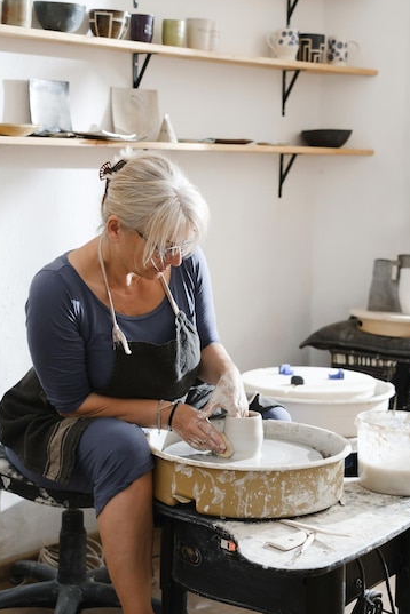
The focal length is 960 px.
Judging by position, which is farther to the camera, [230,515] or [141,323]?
[141,323]

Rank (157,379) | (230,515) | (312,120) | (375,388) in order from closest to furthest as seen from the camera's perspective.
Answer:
(230,515) < (157,379) < (375,388) < (312,120)

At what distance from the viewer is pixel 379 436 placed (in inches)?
81.5

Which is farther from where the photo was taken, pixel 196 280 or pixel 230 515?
pixel 196 280

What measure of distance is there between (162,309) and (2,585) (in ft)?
3.81

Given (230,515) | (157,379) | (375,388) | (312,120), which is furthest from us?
(312,120)

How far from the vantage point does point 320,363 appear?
4.03m

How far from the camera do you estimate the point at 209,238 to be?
11.5 ft

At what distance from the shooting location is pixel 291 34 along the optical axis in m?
3.52

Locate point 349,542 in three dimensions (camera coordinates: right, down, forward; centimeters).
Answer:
(27, 44, 179)

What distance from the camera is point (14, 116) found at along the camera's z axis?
2.82 meters

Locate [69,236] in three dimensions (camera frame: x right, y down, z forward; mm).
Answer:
(-429, -225, 3038)

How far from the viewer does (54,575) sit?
2856 mm

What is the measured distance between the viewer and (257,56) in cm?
359

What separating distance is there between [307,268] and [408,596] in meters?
2.07

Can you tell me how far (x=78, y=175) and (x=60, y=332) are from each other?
960mm

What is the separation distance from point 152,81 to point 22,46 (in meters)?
0.54

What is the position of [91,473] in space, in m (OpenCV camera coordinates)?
(-0.26, 0.37, 2.15)

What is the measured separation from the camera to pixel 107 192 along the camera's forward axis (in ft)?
7.34

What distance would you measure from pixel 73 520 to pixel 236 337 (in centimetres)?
125

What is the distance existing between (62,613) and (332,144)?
209 centimetres

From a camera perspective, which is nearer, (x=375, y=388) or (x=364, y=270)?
(x=375, y=388)

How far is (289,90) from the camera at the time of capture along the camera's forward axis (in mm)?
3703
